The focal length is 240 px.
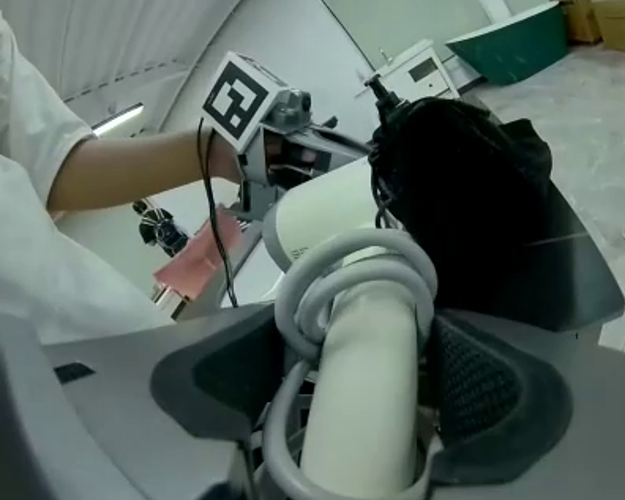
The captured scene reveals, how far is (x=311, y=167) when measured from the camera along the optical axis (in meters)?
0.21

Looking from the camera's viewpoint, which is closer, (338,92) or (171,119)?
(338,92)

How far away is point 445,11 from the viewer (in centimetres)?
156.5

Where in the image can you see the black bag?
(467, 193)

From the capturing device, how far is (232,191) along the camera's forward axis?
15.152 feet

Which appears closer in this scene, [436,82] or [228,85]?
[228,85]

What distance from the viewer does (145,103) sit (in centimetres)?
334.6

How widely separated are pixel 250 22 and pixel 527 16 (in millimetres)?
3355

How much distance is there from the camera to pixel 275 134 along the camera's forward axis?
190mm

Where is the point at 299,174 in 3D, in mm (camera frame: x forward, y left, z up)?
(218, 14, 70)

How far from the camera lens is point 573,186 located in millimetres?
678

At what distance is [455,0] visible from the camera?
1.43 m

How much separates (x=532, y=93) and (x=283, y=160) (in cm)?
232.6

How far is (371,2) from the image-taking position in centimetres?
179.0

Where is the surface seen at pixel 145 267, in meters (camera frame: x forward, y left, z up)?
(4.192, 3.062, -0.431)

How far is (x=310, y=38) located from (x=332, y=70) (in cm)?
51.6

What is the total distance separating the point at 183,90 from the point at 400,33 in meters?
3.69

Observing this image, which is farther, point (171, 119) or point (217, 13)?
point (171, 119)
